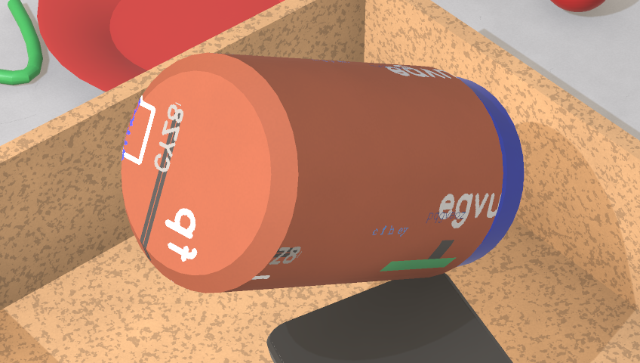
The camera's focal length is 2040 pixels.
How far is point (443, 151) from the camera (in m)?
0.694
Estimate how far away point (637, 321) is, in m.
0.798
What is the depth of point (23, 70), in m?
0.906
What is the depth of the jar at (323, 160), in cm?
68.3
